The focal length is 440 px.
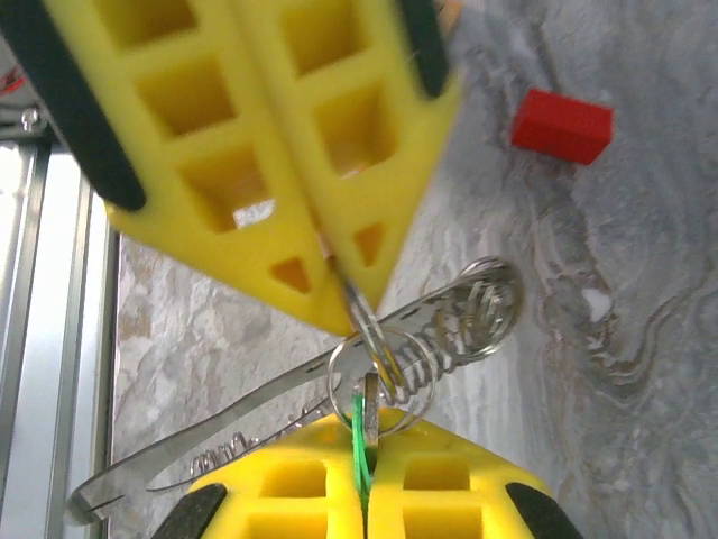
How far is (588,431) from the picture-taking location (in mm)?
247

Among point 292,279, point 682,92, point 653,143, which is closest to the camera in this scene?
point 292,279

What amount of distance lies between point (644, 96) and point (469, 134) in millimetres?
157

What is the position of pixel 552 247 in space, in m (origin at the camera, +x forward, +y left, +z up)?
(0.291, -0.128, 0.015)

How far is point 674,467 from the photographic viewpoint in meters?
0.24

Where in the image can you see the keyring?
(370,376)

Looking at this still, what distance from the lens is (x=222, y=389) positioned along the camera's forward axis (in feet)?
0.79

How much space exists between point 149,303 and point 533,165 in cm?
27.2

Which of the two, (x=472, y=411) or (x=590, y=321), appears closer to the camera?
(x=472, y=411)

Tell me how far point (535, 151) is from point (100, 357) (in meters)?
0.31

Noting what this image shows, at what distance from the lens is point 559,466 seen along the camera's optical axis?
239 mm

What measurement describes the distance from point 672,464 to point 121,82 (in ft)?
1.01

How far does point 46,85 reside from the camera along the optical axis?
0.05 m

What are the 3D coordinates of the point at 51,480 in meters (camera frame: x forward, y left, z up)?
(0.218, 0.156, -0.106)

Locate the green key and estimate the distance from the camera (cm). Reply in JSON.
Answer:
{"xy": [359, 431], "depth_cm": 7.1}

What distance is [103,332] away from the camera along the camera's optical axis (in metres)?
0.25

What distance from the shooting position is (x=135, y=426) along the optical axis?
230 mm

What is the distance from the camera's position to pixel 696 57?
1.217ft

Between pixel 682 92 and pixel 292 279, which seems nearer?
pixel 292 279
